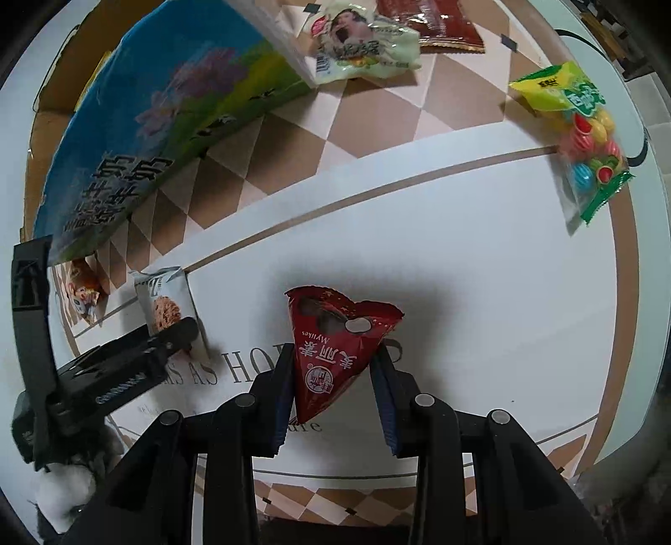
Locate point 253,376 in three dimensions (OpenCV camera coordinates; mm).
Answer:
(-62, 72, 187)

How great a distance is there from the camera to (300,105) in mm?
134

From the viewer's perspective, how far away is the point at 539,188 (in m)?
0.106

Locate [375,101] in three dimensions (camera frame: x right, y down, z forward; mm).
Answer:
(25, -107, 122)

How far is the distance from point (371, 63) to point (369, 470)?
1.021 feet

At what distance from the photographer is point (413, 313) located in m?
0.144

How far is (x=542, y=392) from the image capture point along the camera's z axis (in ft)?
0.425

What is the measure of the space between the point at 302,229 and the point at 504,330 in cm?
13.7

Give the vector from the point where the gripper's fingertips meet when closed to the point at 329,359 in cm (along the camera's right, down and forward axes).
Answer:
(-0.2, -0.5, -2.2)

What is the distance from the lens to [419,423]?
6.7 centimetres

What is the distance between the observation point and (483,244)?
0.407ft

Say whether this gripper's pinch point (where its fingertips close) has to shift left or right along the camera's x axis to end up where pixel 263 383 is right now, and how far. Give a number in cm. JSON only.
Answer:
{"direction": "left", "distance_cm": 2.7}

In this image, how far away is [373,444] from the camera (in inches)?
7.01

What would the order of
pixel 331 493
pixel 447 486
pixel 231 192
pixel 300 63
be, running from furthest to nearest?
pixel 331 493
pixel 231 192
pixel 300 63
pixel 447 486

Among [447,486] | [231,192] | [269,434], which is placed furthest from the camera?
[231,192]

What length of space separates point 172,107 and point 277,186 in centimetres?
8.6

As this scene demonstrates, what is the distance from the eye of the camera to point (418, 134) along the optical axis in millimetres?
120

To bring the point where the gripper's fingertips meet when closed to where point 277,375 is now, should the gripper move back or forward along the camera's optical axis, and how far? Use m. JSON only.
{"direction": "back", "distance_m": 0.033}

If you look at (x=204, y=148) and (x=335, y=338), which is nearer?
(x=335, y=338)

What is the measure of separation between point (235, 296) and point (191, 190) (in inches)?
3.48

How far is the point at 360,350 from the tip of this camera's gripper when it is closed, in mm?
24

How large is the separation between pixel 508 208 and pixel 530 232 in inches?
0.78

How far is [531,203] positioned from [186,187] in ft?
0.772

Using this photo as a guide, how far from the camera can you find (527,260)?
0.118 metres

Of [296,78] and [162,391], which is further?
[162,391]

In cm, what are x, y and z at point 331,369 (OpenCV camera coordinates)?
(0.0, 3.6, 10.5)

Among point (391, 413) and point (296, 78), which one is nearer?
point (391, 413)
